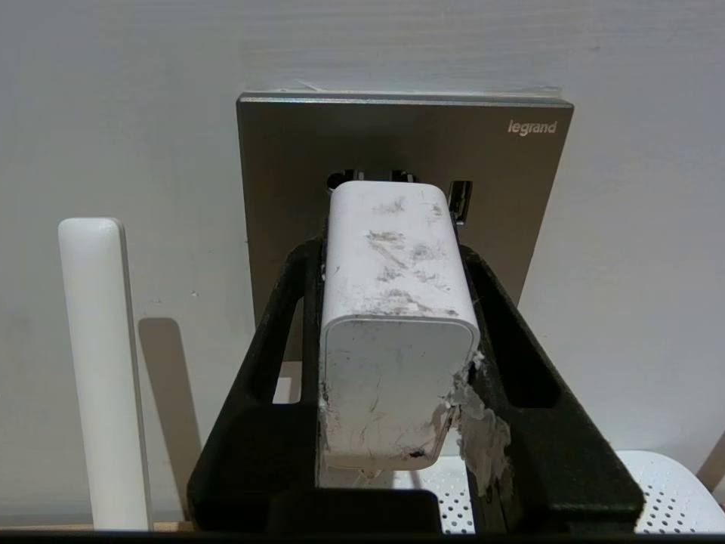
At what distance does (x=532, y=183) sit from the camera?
0.449ft

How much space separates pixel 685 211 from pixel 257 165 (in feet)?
0.433

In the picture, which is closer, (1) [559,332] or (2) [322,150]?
(2) [322,150]

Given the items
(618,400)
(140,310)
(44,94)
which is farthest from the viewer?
(618,400)

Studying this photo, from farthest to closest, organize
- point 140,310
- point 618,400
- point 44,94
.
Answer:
point 618,400 → point 140,310 → point 44,94

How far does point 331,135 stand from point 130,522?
11.2cm

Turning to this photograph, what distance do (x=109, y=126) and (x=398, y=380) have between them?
3.93 inches

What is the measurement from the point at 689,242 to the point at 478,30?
10.0cm

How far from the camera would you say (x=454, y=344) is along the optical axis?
0.097m

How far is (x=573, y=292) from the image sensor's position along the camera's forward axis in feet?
0.552

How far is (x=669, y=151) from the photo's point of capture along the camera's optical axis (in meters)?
0.146

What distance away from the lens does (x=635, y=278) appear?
168 mm

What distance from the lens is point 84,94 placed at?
0.123 metres

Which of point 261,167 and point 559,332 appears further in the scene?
point 559,332

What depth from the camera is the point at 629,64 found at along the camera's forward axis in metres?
0.132

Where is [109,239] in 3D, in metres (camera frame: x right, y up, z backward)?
(-0.057, 0.007, -0.107)

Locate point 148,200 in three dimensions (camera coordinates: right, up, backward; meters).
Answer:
(-0.062, 0.020, -0.138)

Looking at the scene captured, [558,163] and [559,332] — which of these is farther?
[559,332]

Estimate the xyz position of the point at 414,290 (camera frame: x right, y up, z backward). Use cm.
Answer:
(1.0, -0.4, -9.8)

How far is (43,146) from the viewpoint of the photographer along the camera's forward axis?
0.419 feet

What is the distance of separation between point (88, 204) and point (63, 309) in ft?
0.131

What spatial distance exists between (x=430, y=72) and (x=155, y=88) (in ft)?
0.232

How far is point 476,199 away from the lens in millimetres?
138
